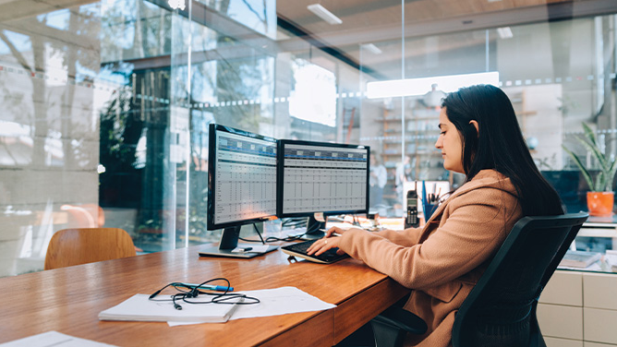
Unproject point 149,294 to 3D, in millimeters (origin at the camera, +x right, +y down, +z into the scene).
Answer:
(-359, 274, 1034)

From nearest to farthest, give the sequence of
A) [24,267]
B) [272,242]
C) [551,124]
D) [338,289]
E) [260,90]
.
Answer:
1. [338,289]
2. [272,242]
3. [24,267]
4. [551,124]
5. [260,90]

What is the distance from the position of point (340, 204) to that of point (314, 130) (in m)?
3.74

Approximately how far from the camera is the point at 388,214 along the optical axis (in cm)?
522

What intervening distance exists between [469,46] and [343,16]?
164 cm

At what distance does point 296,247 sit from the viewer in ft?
5.19

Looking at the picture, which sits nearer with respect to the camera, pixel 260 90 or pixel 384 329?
pixel 384 329

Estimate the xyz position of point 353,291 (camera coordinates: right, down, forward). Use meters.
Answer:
(0.11, 0.28, 1.05)

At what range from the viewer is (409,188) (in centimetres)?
322

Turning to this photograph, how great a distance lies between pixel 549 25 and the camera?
4.80m

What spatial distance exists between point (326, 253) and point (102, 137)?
284cm

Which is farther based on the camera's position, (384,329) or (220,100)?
(220,100)

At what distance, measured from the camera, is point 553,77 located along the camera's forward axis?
4729mm

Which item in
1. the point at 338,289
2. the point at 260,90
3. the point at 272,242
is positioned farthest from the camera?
the point at 260,90

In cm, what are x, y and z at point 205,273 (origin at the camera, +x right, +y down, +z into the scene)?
(-30, 29, 132)

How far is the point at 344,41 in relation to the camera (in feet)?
19.1

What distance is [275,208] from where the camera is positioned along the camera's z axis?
200 cm

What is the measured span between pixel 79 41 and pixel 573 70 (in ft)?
15.2

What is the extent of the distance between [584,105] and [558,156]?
569 mm

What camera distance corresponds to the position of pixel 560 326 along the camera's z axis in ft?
6.06

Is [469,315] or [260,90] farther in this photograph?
[260,90]

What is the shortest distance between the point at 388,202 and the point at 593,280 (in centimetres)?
363

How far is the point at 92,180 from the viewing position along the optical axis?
11.7 feet
